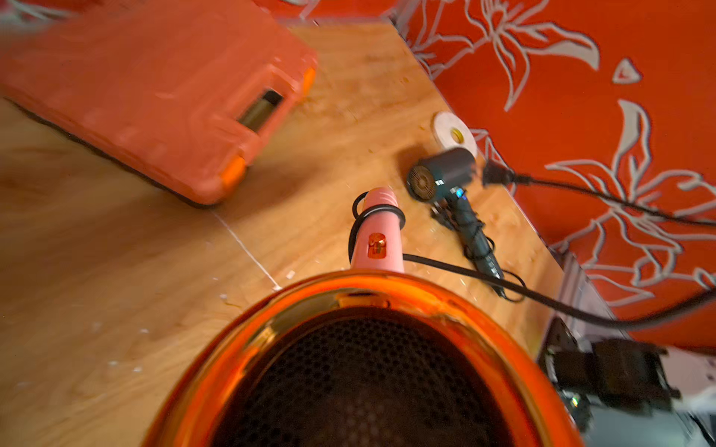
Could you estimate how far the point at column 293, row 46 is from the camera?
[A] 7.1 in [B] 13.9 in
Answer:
B
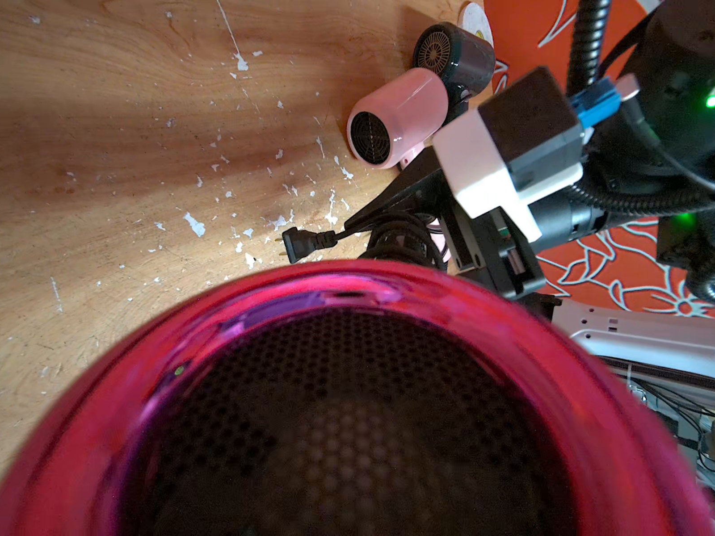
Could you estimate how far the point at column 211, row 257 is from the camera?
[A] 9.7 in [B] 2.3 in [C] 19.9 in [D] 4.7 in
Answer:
A
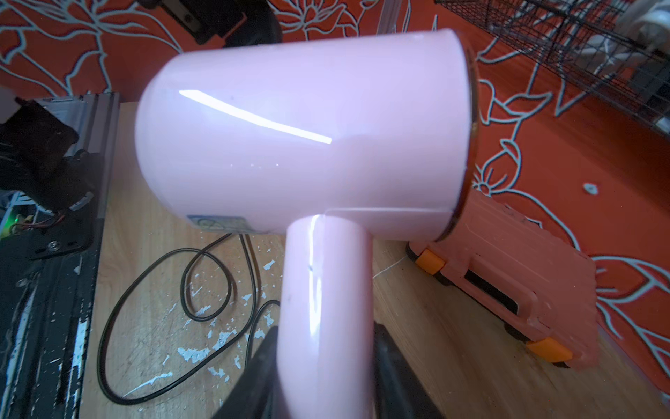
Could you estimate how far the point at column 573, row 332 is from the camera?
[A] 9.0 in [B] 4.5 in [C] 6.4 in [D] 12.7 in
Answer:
D
